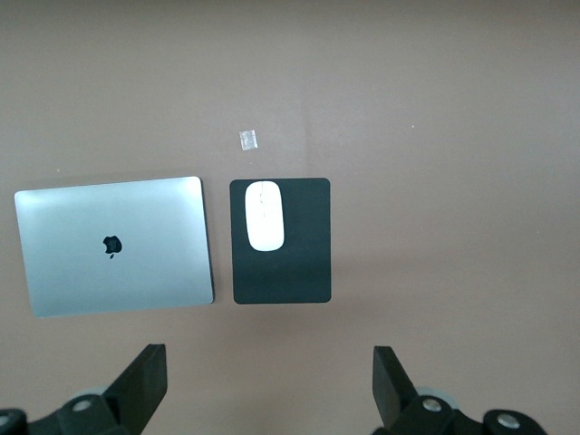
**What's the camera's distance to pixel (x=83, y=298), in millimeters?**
Maybe 584 millimeters.

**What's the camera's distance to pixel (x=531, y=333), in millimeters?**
Maybe 595 millimeters.

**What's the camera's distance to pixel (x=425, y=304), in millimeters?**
Maybe 591 millimeters.

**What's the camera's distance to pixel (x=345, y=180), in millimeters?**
Maybe 572 millimeters.

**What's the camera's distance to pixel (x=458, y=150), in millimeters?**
Maybe 567 millimeters.

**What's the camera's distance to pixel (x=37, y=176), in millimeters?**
Maybe 572 millimeters.

